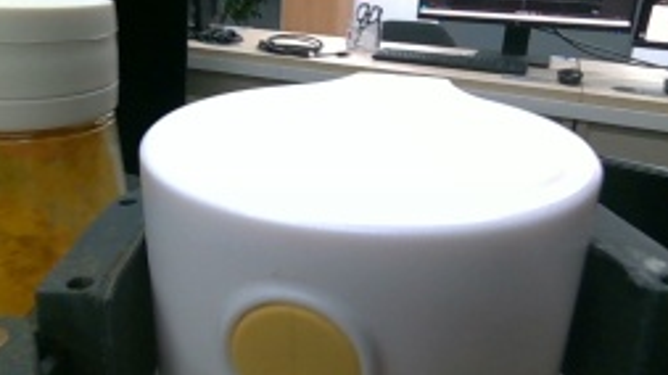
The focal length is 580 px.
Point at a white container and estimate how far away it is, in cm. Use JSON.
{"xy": [370, 268], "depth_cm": 5.6}
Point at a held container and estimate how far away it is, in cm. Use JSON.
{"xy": [17, 149], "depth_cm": 16.2}
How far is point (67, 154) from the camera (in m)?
0.168
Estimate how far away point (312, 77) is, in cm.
161.9
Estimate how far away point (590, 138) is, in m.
1.387
